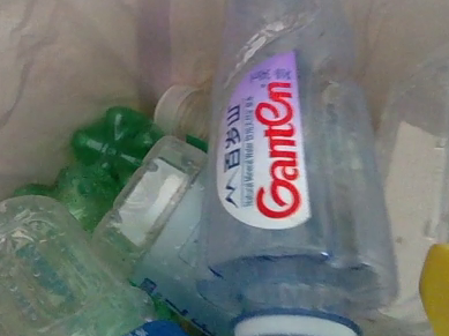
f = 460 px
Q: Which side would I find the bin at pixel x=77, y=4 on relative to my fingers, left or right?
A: Left
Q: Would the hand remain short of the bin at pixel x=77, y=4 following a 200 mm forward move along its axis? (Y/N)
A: N
